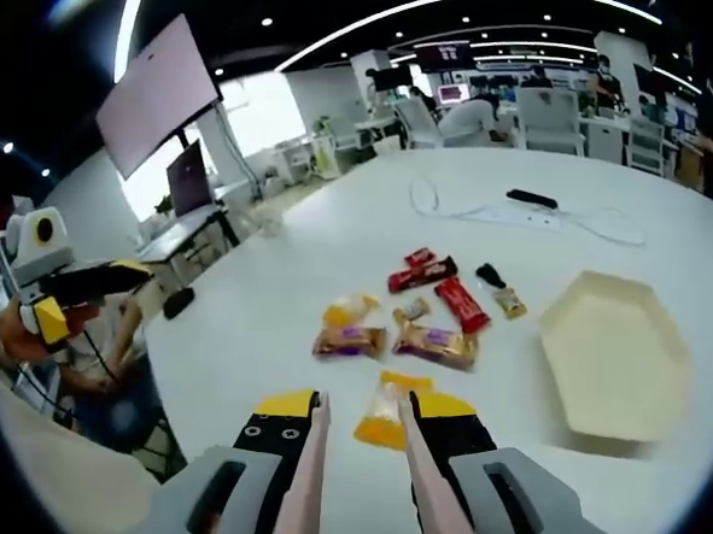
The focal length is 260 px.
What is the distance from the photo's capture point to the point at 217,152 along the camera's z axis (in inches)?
154.09

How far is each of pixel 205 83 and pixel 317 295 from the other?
2.097ft

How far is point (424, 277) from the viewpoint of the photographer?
331mm

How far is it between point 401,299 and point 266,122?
5421 mm

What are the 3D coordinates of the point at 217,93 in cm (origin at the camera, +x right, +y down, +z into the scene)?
(-37.0, -46.1, 48.6)

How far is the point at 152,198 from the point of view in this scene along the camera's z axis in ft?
9.991

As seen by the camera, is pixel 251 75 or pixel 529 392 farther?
pixel 251 75

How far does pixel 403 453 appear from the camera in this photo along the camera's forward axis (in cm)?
17.0

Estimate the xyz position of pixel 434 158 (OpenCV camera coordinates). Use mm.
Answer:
(282, -398, 842)

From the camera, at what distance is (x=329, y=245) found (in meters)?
0.506

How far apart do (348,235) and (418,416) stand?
1.495 ft

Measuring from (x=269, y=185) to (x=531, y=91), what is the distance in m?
4.385

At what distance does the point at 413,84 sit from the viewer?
10.718 ft

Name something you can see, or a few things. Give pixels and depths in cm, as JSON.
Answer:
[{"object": "desk", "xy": [275, 314], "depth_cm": 37.6}, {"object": "yellow snack packet", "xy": [381, 420], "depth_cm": 20.3}]

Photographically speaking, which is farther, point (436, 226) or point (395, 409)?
point (436, 226)

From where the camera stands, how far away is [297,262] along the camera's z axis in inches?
19.25

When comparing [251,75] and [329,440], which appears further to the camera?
[251,75]

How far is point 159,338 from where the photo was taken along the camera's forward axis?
42.2 cm
